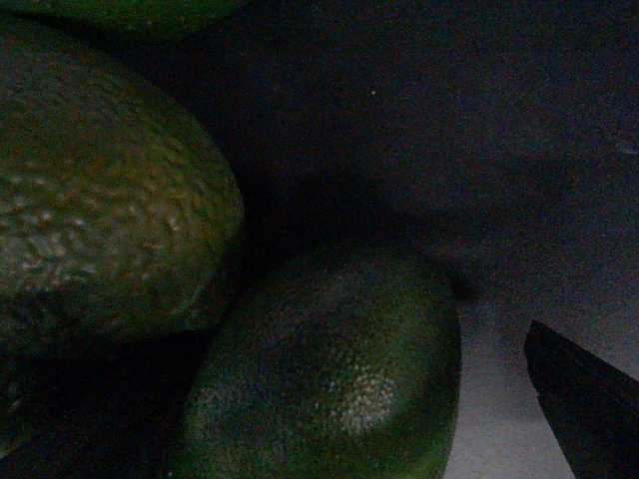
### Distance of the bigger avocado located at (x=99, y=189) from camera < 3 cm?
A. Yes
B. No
B

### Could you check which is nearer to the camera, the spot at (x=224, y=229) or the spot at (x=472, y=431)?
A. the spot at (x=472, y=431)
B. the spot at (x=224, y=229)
B

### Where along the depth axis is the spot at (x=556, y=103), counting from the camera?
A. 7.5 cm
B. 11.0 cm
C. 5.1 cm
B

